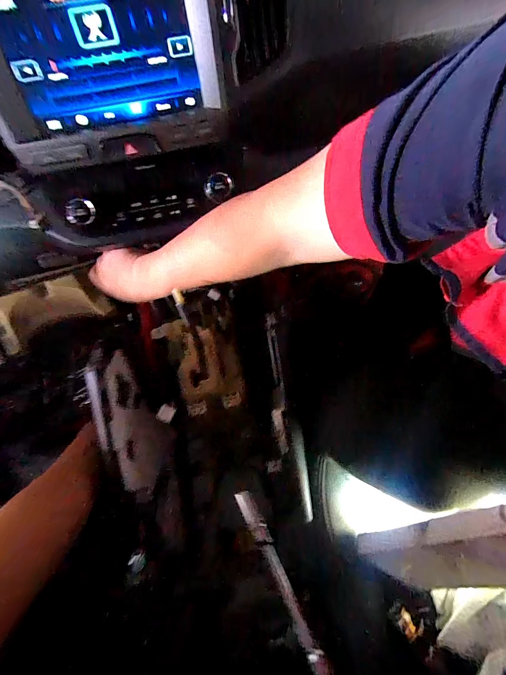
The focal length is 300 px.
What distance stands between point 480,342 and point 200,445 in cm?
53.0

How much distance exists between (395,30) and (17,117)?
1.864 feet

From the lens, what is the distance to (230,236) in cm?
29.9

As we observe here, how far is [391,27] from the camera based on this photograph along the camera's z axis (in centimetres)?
47.0

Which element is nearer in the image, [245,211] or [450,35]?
[245,211]

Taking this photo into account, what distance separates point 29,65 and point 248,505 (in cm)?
47.1

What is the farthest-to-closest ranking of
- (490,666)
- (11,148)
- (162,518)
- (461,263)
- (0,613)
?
(162,518), (490,666), (11,148), (0,613), (461,263)

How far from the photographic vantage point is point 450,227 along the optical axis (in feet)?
0.72

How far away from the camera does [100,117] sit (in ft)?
1.04

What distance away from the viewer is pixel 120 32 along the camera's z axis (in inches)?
11.10

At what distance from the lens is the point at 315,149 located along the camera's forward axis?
0.37m

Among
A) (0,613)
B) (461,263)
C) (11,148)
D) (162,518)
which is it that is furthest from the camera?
(162,518)

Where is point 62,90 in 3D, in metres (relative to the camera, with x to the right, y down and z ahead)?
(-0.191, -0.249, 0.298)

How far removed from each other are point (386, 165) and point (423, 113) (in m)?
0.03

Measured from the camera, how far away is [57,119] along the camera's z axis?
0.31m

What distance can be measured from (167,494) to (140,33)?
0.67 m

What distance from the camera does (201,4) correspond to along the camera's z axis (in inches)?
10.33

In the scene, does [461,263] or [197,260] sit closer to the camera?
[461,263]

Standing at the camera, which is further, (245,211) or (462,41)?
(462,41)

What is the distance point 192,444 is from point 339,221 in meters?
0.53

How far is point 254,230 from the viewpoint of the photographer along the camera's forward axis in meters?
0.29

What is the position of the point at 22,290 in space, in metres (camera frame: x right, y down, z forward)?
(-0.589, -0.121, 0.756)

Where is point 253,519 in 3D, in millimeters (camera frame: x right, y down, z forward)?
(1, 172, 281)
